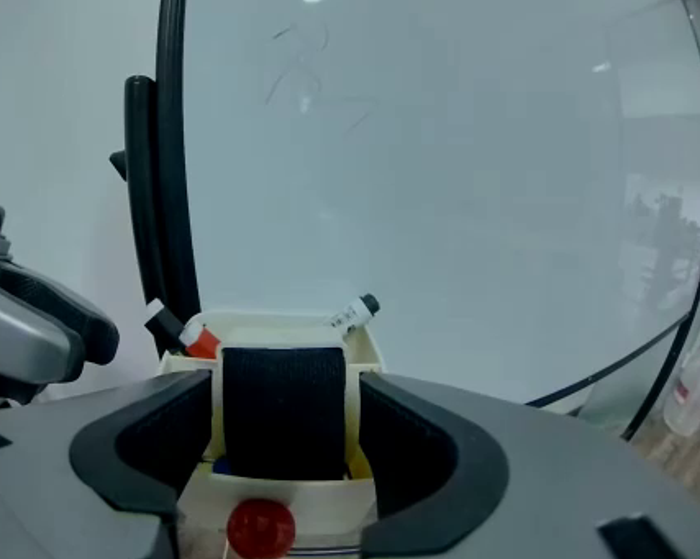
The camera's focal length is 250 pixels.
Point (340, 297) or point (100, 327), which one's closer?
point (100, 327)
Tell me the distance between the camera and the red-capped pen at (200, 345). (Unit: centimetres)
11.6
From where this photo was taken, how far away is the black eraser at (282, 410) in centimetres?
9.7
Of point (184, 168) and point (390, 327), which lies nearer to the camera?
point (184, 168)
What distance is there between the black eraser at (282, 410) and the red-capped pen at (200, 345) in centimetres?
5.9
Say the depth of point (122, 236). (Unit: centimetres)
13.3
